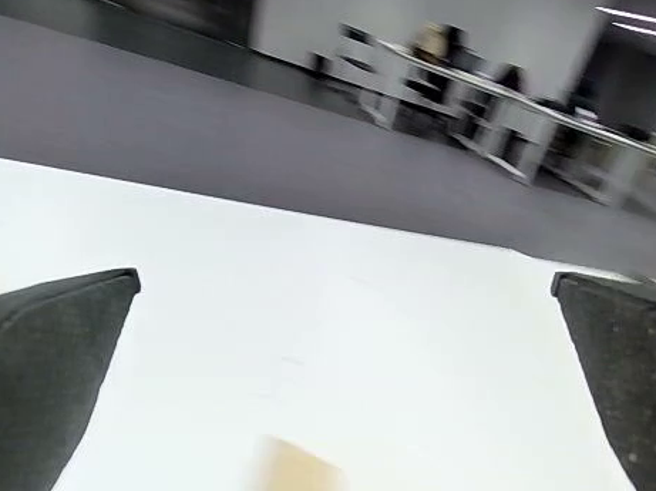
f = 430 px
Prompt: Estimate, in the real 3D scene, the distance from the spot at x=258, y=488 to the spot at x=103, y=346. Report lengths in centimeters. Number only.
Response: 17.2

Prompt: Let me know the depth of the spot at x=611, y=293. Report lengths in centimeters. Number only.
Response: 7.4

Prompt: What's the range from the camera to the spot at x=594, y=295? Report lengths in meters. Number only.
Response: 0.079

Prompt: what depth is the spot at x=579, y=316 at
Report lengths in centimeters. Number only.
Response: 8.4

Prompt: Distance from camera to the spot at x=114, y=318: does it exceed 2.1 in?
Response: Yes.

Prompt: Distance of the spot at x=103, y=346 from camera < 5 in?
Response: Yes.

